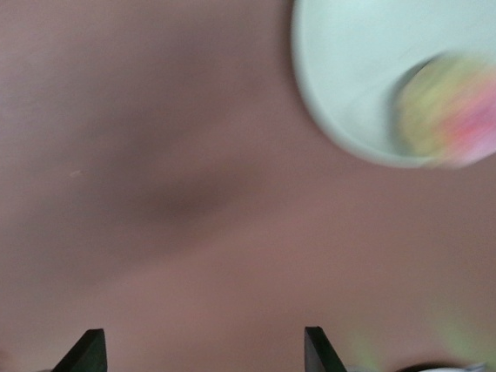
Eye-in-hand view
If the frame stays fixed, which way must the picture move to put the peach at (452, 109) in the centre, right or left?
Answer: Left
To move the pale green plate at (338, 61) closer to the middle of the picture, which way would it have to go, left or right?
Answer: Left
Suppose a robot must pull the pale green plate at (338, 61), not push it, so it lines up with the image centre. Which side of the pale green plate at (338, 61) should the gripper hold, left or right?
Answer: Left
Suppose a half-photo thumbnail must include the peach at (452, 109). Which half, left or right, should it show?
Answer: Right
